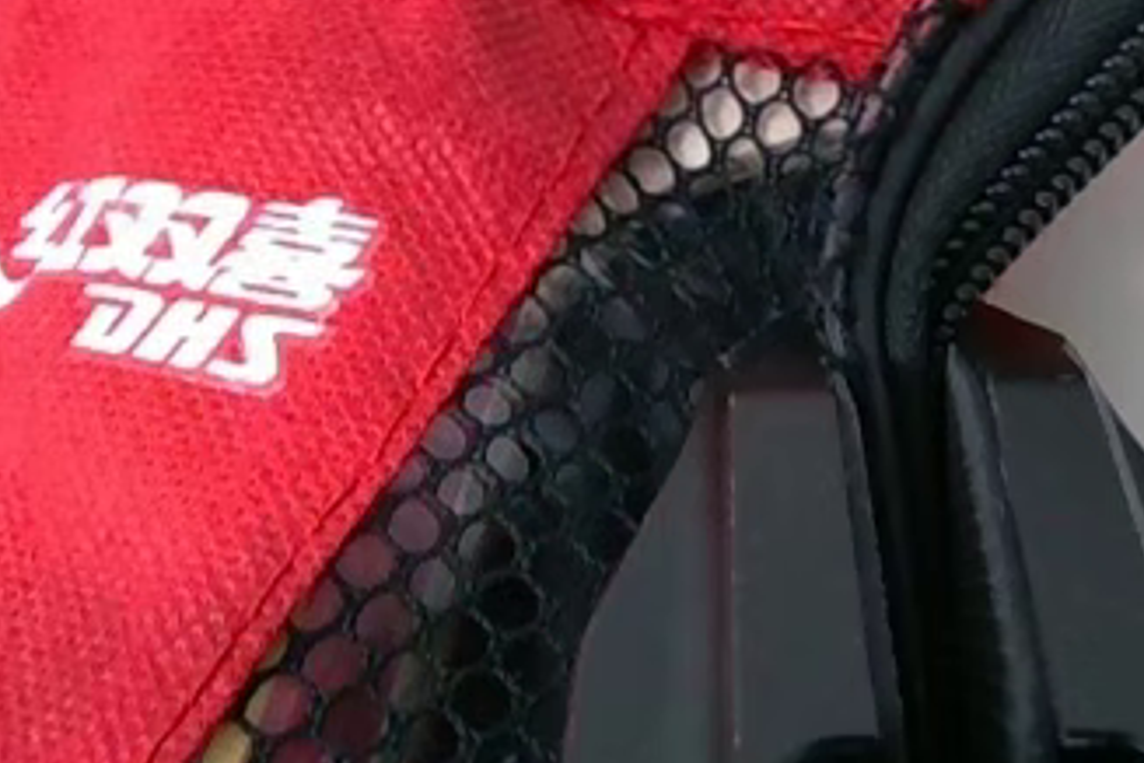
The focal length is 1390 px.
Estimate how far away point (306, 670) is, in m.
0.089
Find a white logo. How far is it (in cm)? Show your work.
Location: (208, 278)
Endpoints: (145, 367), (188, 190)
Size in pixels = √((188 - 145)² + (367 - 190)²) = 182 px
True size ≈ 1.4 cm
Depth = focal length · true size / size in pixels = 1390 · 1.4 / 182 = 10.7 cm
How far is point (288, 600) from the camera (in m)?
0.089
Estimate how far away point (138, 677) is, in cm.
8.9
